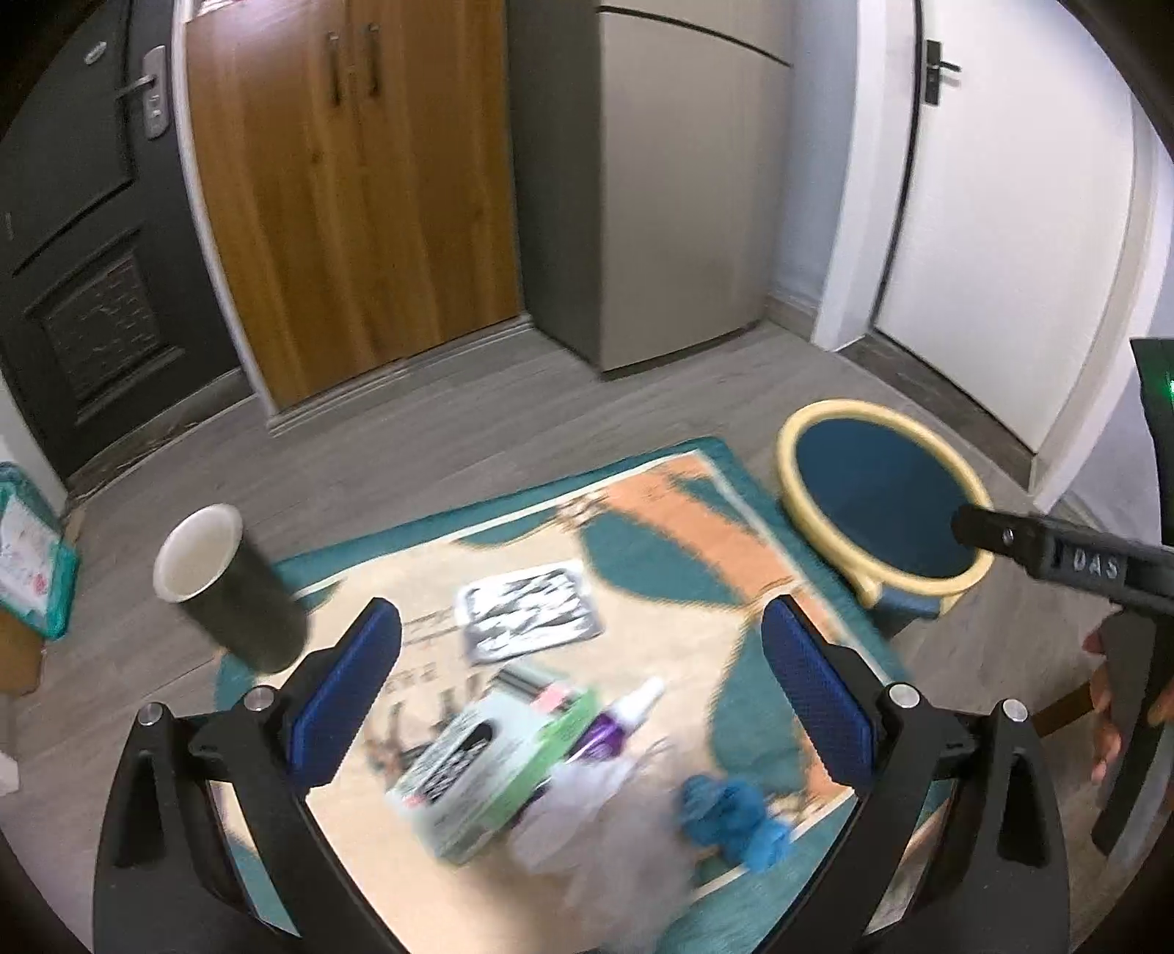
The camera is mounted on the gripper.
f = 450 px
**Question:** Camera-wise, the purple tube at (618, 720) or the wooden cabinet at (351, 191), which is closer?
[A] the purple tube
[B] the wooden cabinet
**Answer:** [A]

**Question:** What's the camera depth reading for the dark paper cup at (227, 587)?
[A] 0.14m
[B] 0.22m
**Answer:** [B]

**Question:** Which of these is closer to the viewer: the blue crumpled glove at (732, 806) or the grey fridge at (661, 175)?
[A] the blue crumpled glove
[B] the grey fridge
**Answer:** [A]

**Question:** Can you see whether the rug at (661, 559) or the green-and-white box at (491, 763) is farther from the camera?
[A] the rug
[B] the green-and-white box
**Answer:** [A]

